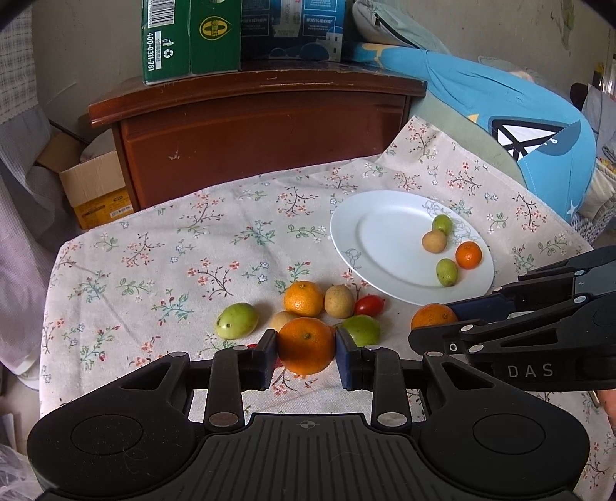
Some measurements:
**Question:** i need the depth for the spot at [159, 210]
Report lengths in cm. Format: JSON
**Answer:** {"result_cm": 34.0}

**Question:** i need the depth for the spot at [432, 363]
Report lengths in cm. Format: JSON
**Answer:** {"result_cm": 8.9}

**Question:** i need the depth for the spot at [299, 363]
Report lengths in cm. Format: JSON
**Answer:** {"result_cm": 14.3}

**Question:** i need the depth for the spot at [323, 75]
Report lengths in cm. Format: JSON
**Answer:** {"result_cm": 31.5}

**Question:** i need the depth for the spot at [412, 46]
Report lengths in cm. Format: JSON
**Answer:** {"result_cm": 40.8}

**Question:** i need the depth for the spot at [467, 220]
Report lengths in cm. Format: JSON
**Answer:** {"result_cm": 38.2}

